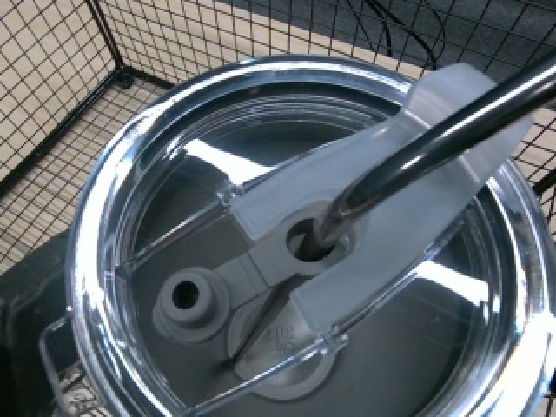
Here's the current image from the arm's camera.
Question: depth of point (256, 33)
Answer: 0.352 m

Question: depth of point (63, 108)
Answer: 0.308 m

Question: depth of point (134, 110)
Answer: 0.306 m

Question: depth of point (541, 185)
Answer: 0.213 m

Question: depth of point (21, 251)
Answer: 0.248 m

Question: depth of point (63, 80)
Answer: 0.323 m

